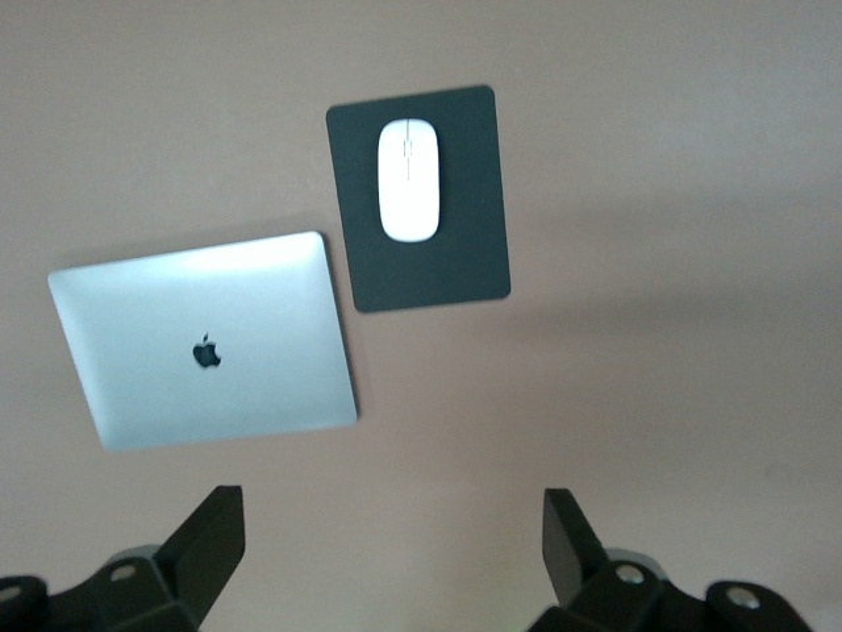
(1) Check whether the width of the mouse at <411, 181> is under 1 inch. Write 1 for yes and 0 for no.
Solution: 0
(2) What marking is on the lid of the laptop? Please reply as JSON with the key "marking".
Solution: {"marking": "a dark apple logo with a bite taken out"}
(3) Okay, and how long is the mouse at <411, 181>? Tell me briefly.
Solution: Around 4.5 inches long.
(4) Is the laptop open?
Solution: No, the laptop is closed.
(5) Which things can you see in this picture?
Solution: I can see a silver laptop, a white mouse, a dark mouse pad and two black gripper fingers on a plain pale surface.
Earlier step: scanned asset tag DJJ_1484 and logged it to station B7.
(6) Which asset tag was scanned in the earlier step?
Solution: The asset tag scanned earlier was DJJ_1484.
